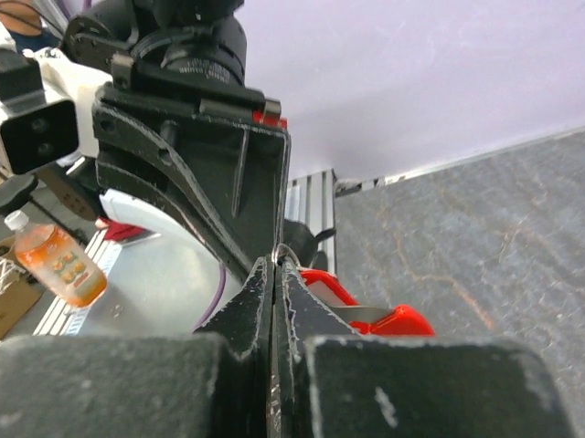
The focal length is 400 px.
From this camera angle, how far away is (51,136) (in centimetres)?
21.1

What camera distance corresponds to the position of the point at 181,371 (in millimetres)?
32

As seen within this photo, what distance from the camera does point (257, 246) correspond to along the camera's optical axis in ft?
0.612

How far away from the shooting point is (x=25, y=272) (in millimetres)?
2439

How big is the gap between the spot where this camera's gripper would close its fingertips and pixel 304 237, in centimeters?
29.6

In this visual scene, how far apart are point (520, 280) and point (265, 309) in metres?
0.439

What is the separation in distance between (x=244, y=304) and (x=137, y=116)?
0.137 metres

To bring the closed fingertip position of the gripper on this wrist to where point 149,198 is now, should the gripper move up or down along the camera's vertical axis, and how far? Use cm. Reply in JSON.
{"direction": "up", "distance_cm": 2.9}

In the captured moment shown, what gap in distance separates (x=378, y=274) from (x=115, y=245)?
1.937ft

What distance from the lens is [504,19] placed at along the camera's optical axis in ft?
1.845

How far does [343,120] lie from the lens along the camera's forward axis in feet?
2.235

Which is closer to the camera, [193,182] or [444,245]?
[193,182]

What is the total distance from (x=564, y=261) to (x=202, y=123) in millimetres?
434

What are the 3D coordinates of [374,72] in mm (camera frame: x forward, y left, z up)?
(622, -128, 230)

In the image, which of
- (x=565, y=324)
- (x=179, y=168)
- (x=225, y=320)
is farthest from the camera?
(x=565, y=324)

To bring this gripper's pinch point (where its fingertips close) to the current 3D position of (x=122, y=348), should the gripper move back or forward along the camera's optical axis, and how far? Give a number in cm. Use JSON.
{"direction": "back", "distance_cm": 11.6}

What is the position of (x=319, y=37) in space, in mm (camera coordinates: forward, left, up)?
(592, -40, 272)

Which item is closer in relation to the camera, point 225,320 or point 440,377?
point 440,377

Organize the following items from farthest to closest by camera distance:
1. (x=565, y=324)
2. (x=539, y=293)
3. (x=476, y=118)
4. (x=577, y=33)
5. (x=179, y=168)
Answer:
(x=476, y=118) → (x=577, y=33) → (x=539, y=293) → (x=565, y=324) → (x=179, y=168)

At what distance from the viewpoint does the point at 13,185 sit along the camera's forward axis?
220.4 centimetres

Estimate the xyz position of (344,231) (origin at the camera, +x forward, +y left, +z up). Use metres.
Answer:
(0.614, -0.079, -0.019)

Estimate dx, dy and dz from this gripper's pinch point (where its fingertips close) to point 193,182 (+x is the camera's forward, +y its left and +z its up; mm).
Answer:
(40, 41, 35)

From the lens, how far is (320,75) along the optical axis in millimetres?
630

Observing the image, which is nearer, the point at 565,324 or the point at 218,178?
the point at 218,178

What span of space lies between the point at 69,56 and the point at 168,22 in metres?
0.099

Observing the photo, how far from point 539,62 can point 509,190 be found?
0.214 meters

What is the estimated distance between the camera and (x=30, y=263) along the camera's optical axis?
2.065 feet
